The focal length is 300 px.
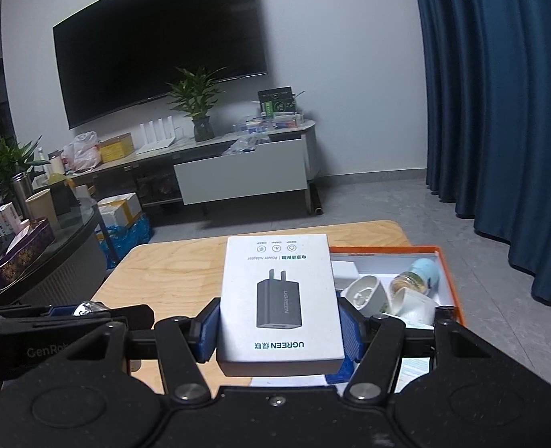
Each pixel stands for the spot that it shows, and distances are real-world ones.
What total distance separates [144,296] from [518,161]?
1.31 meters

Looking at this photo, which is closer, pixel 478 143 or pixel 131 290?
pixel 131 290

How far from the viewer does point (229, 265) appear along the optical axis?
146mm

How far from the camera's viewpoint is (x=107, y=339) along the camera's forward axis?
78 mm

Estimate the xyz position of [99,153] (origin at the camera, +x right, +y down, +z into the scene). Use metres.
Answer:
(-1.108, -0.450, 1.616)

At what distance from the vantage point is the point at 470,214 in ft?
4.20

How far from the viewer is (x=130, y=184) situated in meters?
1.57

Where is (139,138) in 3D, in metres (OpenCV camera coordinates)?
(-0.892, -0.566, 1.761)

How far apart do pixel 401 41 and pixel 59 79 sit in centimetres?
232.1

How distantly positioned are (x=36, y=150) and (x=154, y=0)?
1514 mm

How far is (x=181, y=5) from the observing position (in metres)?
1.33

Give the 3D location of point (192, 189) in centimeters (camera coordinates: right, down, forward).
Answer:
(-40.3, -17.0, 141.3)

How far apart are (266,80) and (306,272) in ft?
5.61

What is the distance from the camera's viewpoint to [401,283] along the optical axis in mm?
347

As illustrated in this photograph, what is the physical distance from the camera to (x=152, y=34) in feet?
4.64

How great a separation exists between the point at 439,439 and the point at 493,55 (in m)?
1.29

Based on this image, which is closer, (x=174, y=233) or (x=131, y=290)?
(x=131, y=290)

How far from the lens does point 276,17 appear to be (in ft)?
4.68

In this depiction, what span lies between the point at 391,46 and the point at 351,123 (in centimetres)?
55.5

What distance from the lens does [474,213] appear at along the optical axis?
126.8 cm

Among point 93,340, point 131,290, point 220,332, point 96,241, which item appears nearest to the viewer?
point 93,340

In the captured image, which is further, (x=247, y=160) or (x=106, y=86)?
(x=106, y=86)

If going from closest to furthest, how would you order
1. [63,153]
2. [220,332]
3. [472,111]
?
[220,332] → [472,111] → [63,153]
